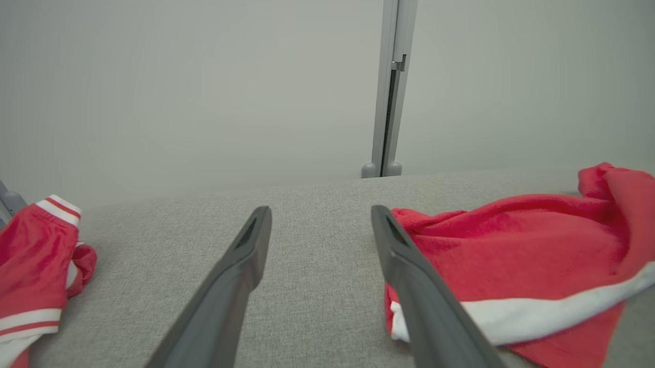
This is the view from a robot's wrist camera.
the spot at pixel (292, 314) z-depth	17.7 cm
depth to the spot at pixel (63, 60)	48.3 cm
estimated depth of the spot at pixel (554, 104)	65.8 cm
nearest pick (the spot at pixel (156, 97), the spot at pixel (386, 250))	The spot at pixel (386, 250)
